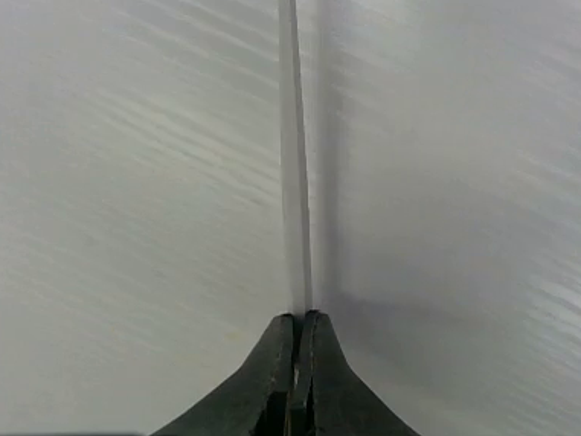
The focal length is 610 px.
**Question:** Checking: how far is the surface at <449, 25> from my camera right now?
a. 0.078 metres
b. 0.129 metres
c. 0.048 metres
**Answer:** b. 0.129 metres

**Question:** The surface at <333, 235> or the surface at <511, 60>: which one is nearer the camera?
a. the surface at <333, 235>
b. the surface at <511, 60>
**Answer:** b. the surface at <511, 60>

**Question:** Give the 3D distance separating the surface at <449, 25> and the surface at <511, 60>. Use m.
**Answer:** 0.015 metres

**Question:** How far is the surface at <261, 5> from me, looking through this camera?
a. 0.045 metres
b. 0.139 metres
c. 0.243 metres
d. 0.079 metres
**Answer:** b. 0.139 metres

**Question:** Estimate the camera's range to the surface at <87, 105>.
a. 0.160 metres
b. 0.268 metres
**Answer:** a. 0.160 metres

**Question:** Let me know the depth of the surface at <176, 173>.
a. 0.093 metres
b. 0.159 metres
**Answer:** b. 0.159 metres

